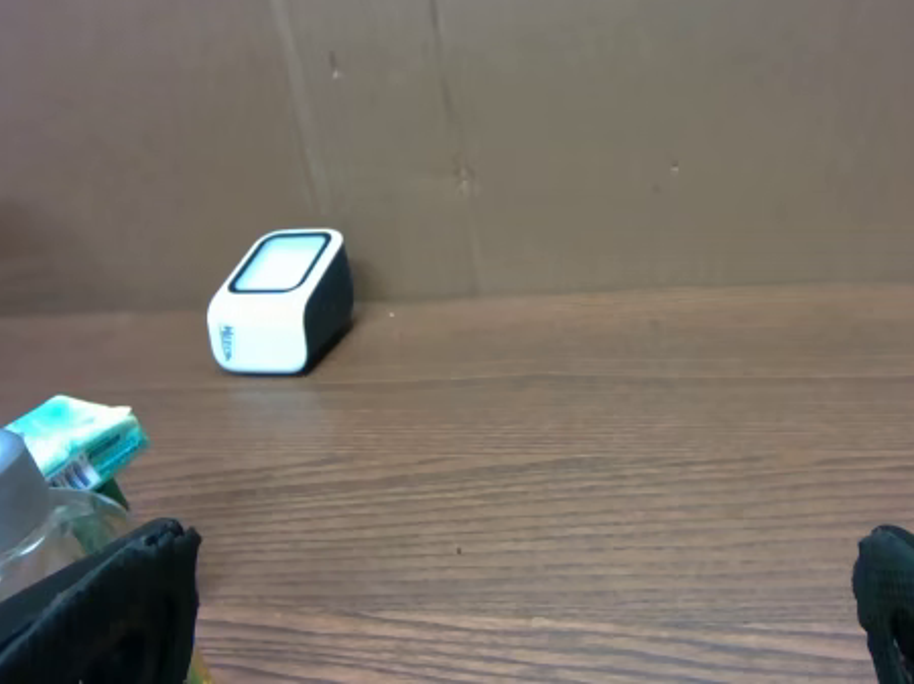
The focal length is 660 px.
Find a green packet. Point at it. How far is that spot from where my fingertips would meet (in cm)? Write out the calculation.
Where the fingertips would meet: at (541, 558), depth ≈ 9.5 cm
Green packet: at (86, 439), depth ≈ 28.2 cm
Ahead = object depth - fingertip depth = 28.2 - 9.5 = 18.7 cm
Right of the fingertips ≈ -19.7 cm
Down from the fingertips ≈ 1.8 cm
Total distance = √(ahead² + right² + down²) = √(18.7² + (-19.7)² + 1.8²) = 27.2 cm
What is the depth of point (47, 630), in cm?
6.4
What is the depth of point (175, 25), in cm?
58.7
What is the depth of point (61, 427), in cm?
28.8
